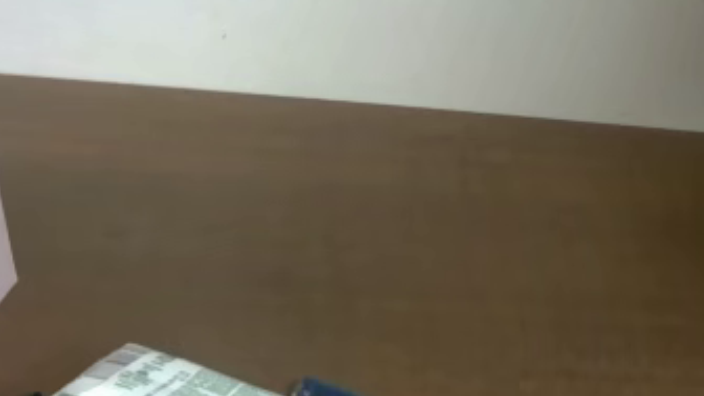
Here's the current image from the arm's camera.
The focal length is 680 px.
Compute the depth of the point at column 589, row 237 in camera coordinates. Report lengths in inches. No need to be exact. About 18 inches
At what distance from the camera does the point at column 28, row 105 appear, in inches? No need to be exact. About 22 inches
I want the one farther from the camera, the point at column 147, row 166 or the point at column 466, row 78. The point at column 466, row 78
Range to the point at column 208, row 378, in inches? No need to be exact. About 11 inches
